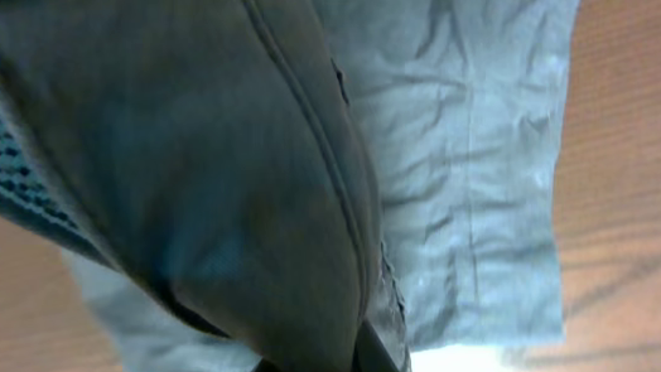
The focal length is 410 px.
Tell me the distance from the viewpoint to the spot at <44, 333>. Give it in cm. Return JSON.
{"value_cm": 25.1}
Tell me the distance from the viewpoint to the spot at <35, 342>. Give it in cm. Return JSON.
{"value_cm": 25.2}
Tell me the distance from the viewpoint to the spot at <510, 346>. Give it in cm. Return JSON.
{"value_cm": 25.5}
Tell me the distance from the viewpoint to the spot at <485, 49>. Give it in cm. Return JSON.
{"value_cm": 19.6}
Tell me the distance from the viewpoint to the spot at <278, 329>. Give it in cm. Return JSON.
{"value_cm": 8.0}
Tell me the distance from the viewpoint to the spot at <337, 46>. Give it in cm. Return JSON.
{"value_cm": 19.3}
Does the spot at <601, 344> fall at a range of less than 11cm from the camera? Return JSON.
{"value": false}
Kindly provide the distance between the spot at <278, 329> and the spot at <44, 333>. Give it in cm. Return JSON.
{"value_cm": 24.8}
